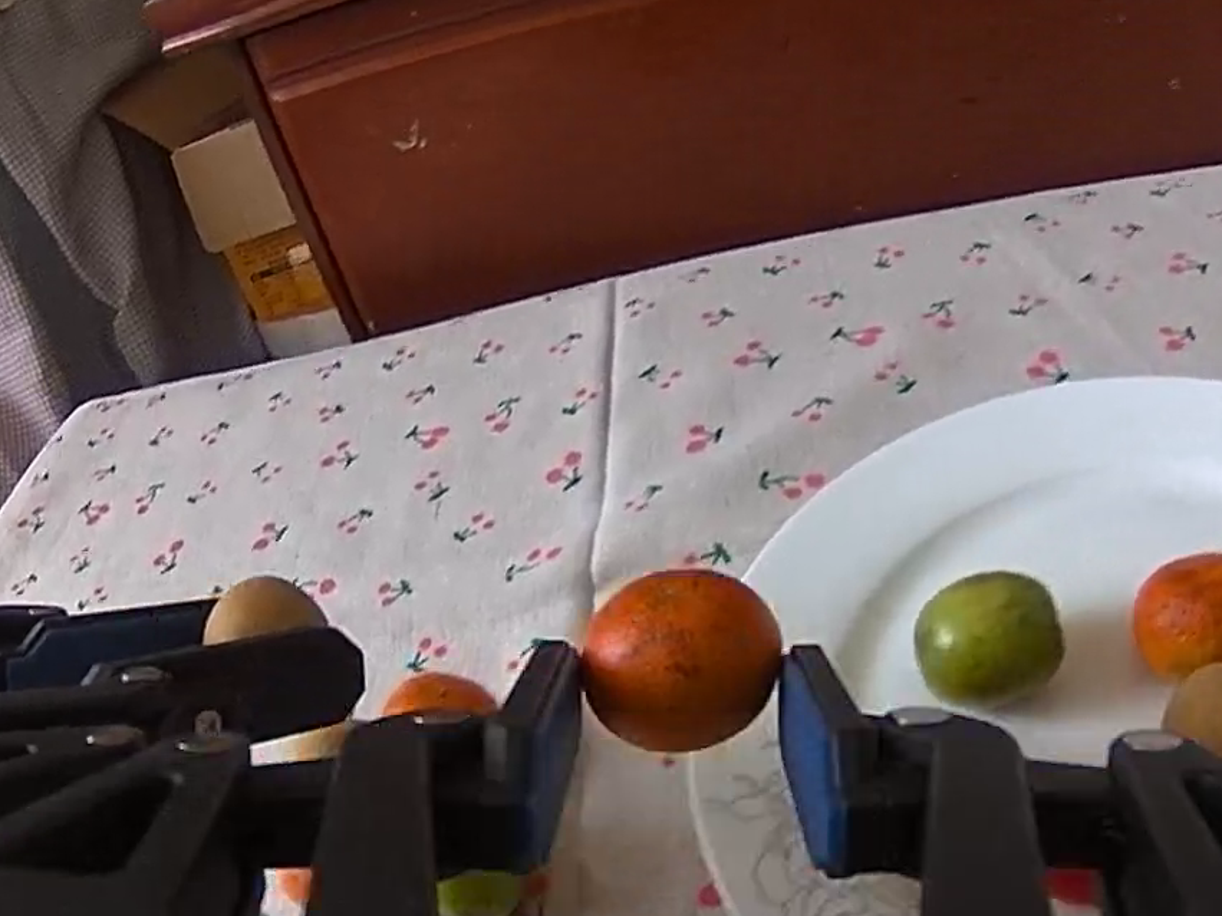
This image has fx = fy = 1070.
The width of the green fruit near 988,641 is 31 millimeters.
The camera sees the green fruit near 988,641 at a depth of 212 millimeters.
